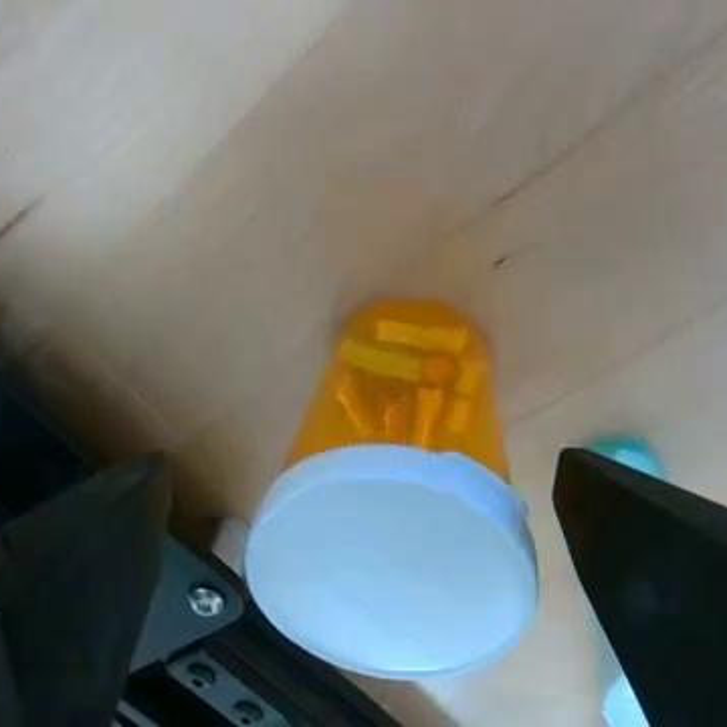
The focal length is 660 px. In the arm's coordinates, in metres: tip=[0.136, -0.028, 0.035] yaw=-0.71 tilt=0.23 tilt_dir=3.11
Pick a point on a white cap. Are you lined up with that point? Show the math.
White cap: at (388, 558)
Going straight down, the gripper lands at: (358, 485)
Gap right in the image ≈ 0.006 m
Gap up in the image ≈ -0.005 m
Image right, in the arm's axes = (cos(yaw), sin(yaw)) = (cos(-0.71), sin(-0.71)) = (0.758, -0.652)
Image up, in the arm's axes = (-sin(yaw), cos(yaw)) = (0.652, 0.758)
Move = gap right × image right + gap up × image up = 0.006 × (0.758, -0.652) + (-0.005) × (0.652, 0.758) = (0.001, -0.008) m
New position = tip + move = (0.136, -0.028) + (0.001, -0.008) = (0.137, -0.036) m
Length of the move = √(0.001² + (-0.008)²) = 0.008 m
Lined up (within 0.02 m)? 0.008 < 0.02, so yes
